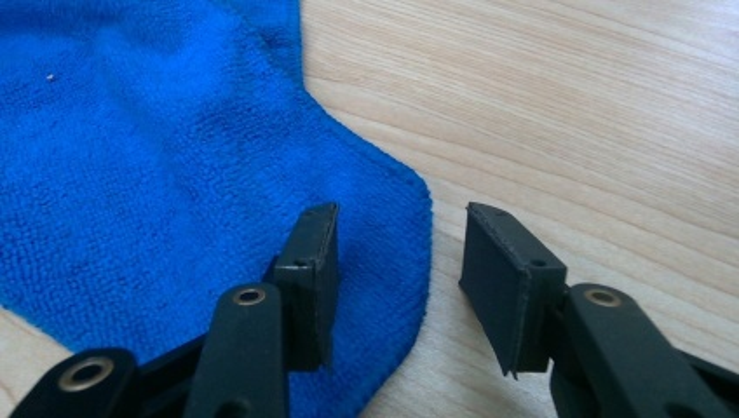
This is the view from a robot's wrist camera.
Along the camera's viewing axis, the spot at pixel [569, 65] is 6 in out.
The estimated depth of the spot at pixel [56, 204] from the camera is 4 in.
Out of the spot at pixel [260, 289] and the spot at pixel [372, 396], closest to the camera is the spot at pixel [260, 289].
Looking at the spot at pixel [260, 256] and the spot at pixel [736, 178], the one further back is the spot at pixel [736, 178].
